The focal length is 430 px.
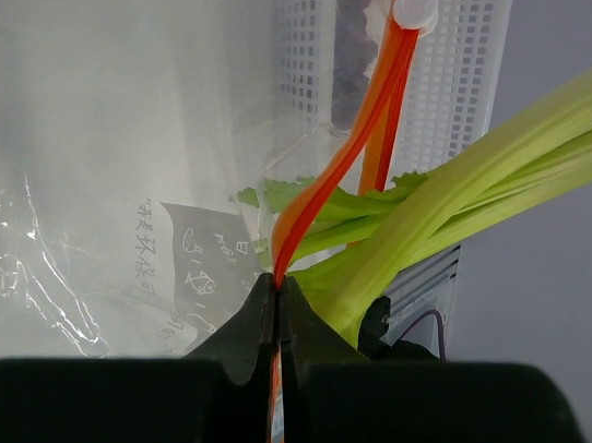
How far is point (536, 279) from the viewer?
2.277 feet

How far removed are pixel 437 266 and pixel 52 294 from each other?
0.611m

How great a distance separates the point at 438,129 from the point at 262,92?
0.786 ft

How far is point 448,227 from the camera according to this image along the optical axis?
0.186 metres

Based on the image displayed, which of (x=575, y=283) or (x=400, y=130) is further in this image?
(x=575, y=283)

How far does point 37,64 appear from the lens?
27.2 cm

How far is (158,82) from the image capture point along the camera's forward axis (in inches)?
12.95

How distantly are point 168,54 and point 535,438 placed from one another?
0.351 meters

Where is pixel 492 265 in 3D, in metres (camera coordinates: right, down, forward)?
(0.342, 0.077, 0.747)

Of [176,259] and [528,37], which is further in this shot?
[528,37]

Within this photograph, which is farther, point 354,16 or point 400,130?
point 400,130

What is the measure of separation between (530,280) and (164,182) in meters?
0.620

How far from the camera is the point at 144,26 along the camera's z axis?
12.19 inches

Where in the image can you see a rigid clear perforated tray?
(470, 60)

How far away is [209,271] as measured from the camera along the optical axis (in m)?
0.414

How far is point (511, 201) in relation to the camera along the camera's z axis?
18.2 cm

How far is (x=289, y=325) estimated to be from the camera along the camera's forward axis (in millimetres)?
96

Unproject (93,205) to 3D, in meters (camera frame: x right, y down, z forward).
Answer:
(-0.156, -0.012, 0.323)
